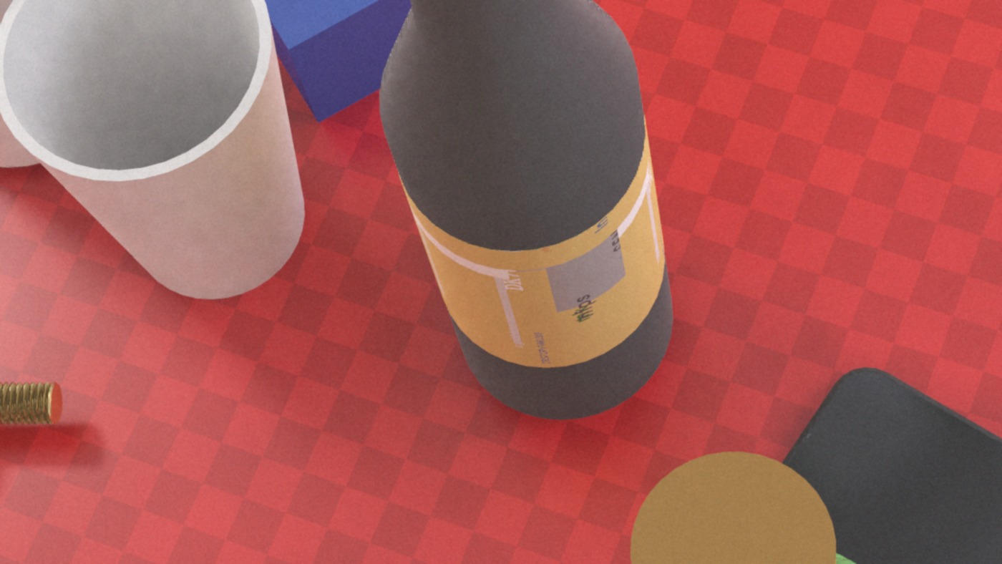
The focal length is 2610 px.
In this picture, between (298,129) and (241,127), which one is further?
(298,129)

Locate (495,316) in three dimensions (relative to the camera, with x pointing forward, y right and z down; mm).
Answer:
(650, -1, 9)

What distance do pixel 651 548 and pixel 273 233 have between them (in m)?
0.350

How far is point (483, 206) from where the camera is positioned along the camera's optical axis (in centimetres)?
58.7

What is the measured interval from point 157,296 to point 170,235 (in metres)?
0.061

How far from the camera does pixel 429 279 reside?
734mm

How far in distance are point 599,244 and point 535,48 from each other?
77 millimetres

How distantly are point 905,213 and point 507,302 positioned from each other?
143mm

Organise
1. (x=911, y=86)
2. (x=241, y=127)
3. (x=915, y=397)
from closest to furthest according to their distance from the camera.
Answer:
(x=241, y=127)
(x=915, y=397)
(x=911, y=86)

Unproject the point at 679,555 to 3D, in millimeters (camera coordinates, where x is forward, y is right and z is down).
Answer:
(381, 26, 40)

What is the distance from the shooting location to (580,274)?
2.058ft

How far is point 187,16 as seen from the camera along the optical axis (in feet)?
2.295

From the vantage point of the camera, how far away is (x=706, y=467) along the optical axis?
1.267 ft

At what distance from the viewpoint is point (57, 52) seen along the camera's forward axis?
2.256 ft

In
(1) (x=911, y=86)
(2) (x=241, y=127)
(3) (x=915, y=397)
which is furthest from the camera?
(1) (x=911, y=86)

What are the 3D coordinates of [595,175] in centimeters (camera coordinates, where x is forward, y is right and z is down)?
(58.8, 2.1, -2.4)

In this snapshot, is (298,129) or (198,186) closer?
(198,186)

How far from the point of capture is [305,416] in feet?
2.370

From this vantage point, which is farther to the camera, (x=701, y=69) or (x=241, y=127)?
(x=701, y=69)

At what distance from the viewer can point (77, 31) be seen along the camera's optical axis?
690 millimetres

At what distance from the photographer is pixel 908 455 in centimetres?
68.9

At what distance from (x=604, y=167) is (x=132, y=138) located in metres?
0.195

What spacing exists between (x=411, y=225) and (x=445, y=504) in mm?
84
